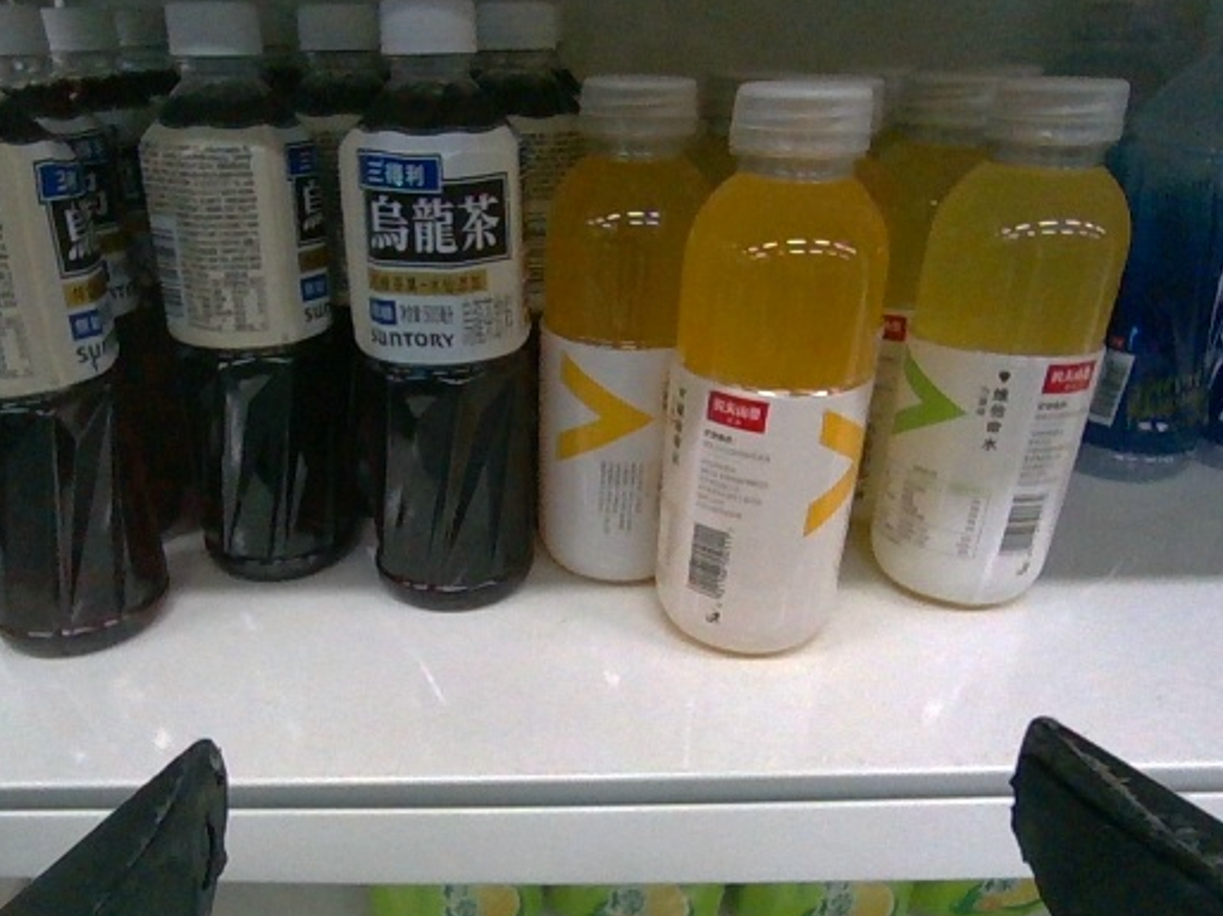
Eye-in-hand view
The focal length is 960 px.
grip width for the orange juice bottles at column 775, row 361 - 0.06m.
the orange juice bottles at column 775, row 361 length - 0.18m.
